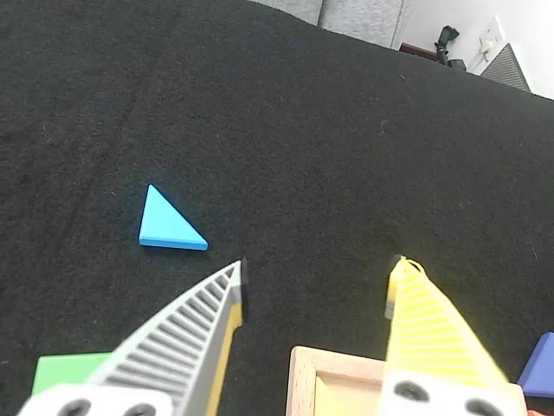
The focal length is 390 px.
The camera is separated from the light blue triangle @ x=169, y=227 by 0.20 m.
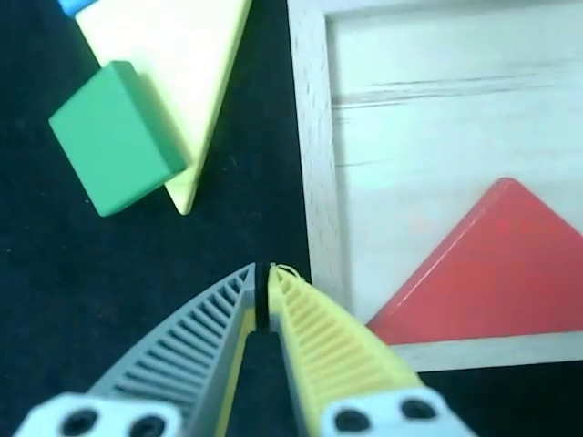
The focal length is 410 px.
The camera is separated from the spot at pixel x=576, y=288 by 0.13 m.
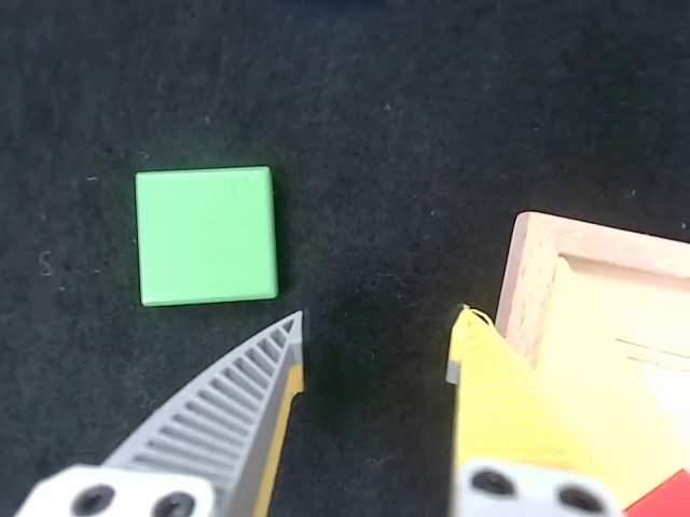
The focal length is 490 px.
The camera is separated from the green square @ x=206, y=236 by 0.13 m.
